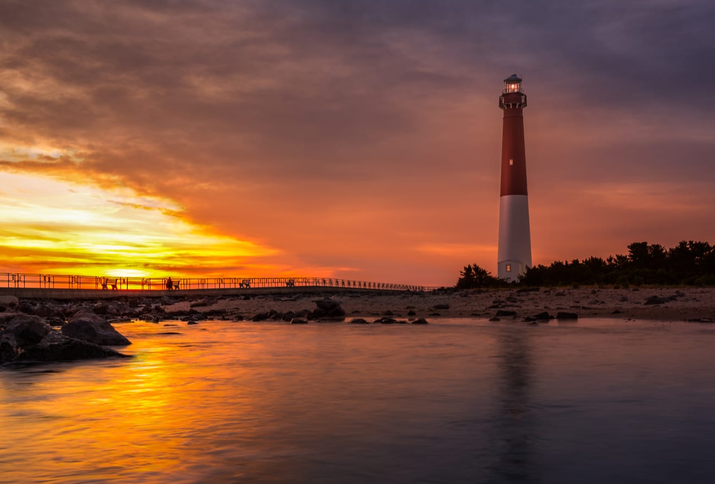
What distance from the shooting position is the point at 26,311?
3551cm

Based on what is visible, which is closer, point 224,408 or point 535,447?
point 535,447

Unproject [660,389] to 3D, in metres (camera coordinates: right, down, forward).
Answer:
(4.68, 2.27, 10.85)

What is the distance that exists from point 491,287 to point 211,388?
4123 centimetres

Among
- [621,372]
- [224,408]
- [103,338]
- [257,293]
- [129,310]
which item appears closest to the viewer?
[224,408]

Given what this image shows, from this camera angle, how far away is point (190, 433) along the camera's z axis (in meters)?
8.24

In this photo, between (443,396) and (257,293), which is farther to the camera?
(257,293)

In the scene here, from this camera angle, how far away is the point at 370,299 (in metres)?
49.9

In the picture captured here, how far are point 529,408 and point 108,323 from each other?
14686 mm

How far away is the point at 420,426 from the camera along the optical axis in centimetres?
838

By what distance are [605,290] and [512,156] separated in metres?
22.2

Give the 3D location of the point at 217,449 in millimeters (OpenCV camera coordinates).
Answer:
(-1456, 2155, 7322)

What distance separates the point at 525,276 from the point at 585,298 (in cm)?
1598

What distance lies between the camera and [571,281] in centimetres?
4638

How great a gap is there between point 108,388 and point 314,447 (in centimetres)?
610

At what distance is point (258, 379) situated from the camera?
13.1 metres

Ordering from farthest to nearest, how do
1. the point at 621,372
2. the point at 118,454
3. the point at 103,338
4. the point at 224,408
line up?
the point at 103,338 > the point at 621,372 > the point at 224,408 > the point at 118,454

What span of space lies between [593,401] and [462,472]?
14.3 ft

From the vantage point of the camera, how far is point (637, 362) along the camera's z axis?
46.0 ft

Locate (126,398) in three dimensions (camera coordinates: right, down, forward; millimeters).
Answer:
(-3611, 2441, 11039)

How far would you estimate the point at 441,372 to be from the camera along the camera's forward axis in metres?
13.4

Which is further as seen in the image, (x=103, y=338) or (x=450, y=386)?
(x=103, y=338)

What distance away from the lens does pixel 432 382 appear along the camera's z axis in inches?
474
